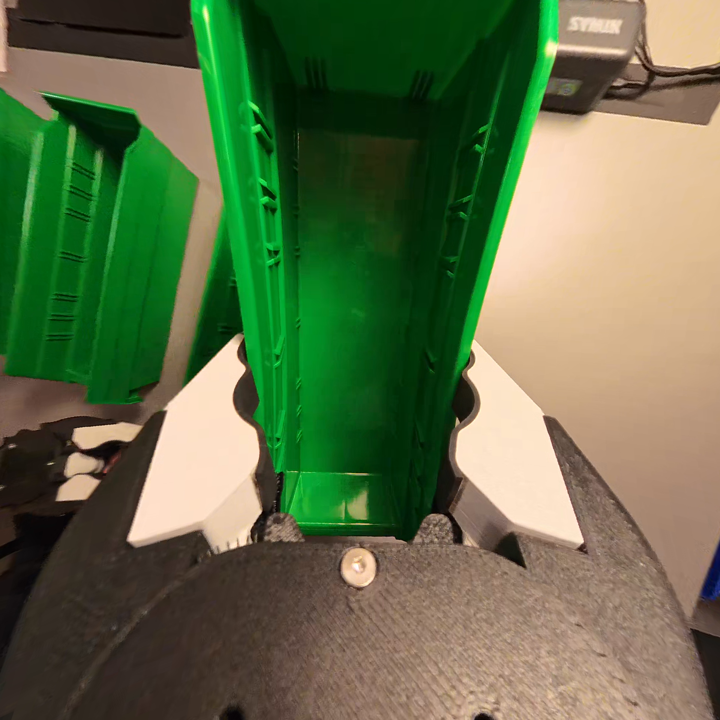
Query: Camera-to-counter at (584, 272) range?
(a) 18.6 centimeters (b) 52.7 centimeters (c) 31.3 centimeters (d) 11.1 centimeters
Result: (c) 31.3 centimeters
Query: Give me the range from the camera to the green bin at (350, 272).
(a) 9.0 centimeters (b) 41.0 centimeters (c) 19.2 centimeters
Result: (c) 19.2 centimeters
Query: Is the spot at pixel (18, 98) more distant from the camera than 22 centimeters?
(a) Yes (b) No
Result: (a) Yes
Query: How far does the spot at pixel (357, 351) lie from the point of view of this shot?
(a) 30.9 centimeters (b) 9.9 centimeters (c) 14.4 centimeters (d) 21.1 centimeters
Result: (d) 21.1 centimeters
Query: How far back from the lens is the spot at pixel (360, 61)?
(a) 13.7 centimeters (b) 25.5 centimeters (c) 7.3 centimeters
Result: (a) 13.7 centimeters
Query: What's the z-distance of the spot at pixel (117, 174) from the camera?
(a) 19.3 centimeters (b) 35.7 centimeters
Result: (b) 35.7 centimeters
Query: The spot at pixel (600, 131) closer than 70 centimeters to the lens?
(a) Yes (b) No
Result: (a) Yes
